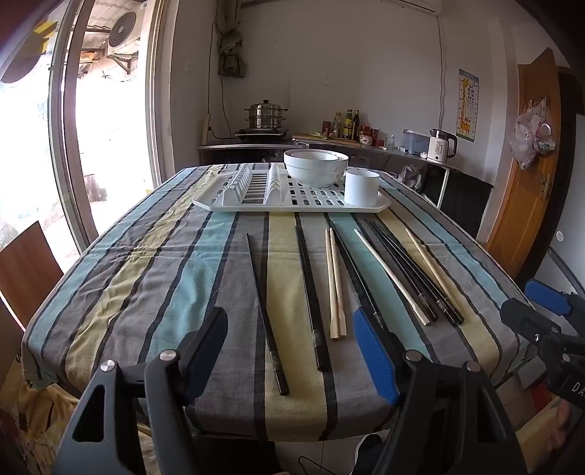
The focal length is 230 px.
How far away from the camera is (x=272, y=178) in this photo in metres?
0.511

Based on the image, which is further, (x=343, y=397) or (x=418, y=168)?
(x=418, y=168)

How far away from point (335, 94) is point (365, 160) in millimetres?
601

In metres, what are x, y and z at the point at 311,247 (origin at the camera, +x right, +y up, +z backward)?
(0.031, 0.006, -0.306)

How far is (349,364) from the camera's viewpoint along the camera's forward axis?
0.160m

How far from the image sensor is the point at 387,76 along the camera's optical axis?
1.270 m

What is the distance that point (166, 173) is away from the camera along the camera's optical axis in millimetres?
1189

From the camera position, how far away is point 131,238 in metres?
0.309

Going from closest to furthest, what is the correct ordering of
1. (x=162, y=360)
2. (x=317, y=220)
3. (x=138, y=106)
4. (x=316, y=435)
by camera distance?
(x=162, y=360)
(x=316, y=435)
(x=317, y=220)
(x=138, y=106)

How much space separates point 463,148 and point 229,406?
2.343 meters

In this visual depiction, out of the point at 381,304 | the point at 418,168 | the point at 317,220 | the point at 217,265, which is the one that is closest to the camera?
the point at 381,304

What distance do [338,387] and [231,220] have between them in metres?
0.301

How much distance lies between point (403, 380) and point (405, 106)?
2.012 meters

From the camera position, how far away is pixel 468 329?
0.179 m

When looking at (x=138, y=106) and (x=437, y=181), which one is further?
(x=437, y=181)

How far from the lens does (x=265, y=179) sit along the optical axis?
0.551m

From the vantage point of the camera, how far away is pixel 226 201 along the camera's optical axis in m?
0.389

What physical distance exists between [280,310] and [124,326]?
0.160 meters

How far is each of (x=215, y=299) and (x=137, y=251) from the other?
17.0cm

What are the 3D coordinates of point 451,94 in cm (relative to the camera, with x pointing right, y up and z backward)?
(140.4, 135.5, -118.5)

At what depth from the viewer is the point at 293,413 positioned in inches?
5.01

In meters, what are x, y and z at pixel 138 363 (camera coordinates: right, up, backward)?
(-0.127, -0.094, -0.140)

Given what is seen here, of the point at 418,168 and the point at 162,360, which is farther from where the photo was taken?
the point at 418,168
